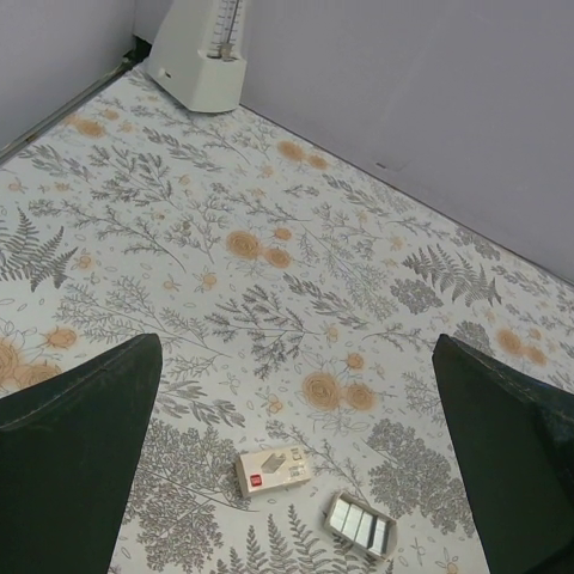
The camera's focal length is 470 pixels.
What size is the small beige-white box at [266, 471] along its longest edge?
58 mm
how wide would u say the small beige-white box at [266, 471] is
30 mm
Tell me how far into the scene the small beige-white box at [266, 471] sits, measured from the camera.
366 mm
